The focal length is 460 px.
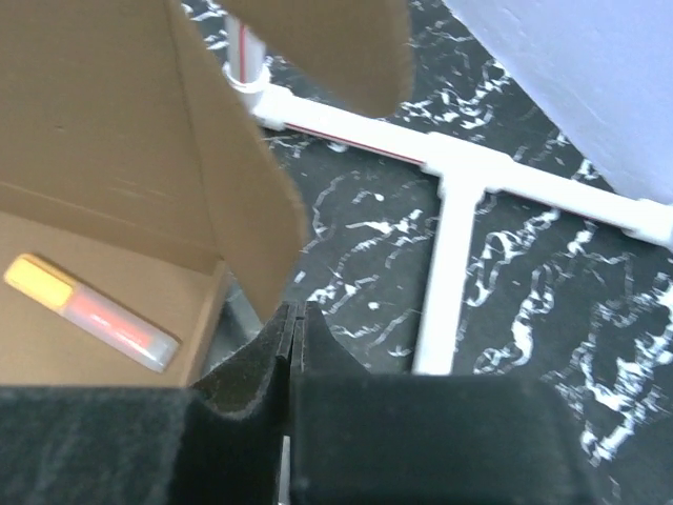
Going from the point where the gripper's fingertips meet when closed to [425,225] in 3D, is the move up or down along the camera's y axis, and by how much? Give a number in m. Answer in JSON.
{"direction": "up", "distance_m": 0.041}

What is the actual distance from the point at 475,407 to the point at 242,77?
32.7 cm

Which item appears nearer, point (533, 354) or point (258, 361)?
point (258, 361)

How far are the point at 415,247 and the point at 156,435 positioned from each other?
34.7cm

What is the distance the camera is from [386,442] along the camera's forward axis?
1.21 inches

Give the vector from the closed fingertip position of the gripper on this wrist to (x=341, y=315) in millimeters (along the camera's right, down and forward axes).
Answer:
(16, 27, 190)

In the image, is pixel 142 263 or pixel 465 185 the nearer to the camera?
pixel 142 263

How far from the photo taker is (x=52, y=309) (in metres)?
0.284

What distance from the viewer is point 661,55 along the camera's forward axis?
349mm

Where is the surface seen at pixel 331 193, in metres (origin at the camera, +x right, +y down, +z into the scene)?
(-0.004, -0.048, 0.369)

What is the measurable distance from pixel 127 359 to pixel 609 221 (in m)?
0.396

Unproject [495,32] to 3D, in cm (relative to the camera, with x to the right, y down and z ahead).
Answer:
(15.3, -21.2, 44.3)

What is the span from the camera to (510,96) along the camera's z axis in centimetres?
44.0

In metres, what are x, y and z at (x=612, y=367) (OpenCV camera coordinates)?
(0.221, 0.092, 0.369)

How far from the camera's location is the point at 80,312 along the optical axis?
280 mm

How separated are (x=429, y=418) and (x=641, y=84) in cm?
43.8

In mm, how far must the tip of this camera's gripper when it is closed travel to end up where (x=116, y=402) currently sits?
117

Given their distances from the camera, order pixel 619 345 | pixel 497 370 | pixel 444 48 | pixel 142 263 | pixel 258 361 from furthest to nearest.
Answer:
pixel 444 48, pixel 619 345, pixel 497 370, pixel 142 263, pixel 258 361

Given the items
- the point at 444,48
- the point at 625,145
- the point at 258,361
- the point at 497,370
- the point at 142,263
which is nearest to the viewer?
the point at 258,361

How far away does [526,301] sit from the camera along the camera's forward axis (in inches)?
14.68

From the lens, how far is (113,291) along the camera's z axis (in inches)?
11.99

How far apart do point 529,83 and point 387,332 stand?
0.285 m

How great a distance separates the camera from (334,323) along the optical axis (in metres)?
0.336

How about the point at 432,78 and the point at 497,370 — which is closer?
the point at 497,370

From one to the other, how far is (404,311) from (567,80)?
262mm

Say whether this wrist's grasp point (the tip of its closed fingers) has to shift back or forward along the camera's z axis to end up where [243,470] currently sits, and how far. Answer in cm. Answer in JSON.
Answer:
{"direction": "back", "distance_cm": 9.4}

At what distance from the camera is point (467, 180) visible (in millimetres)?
367
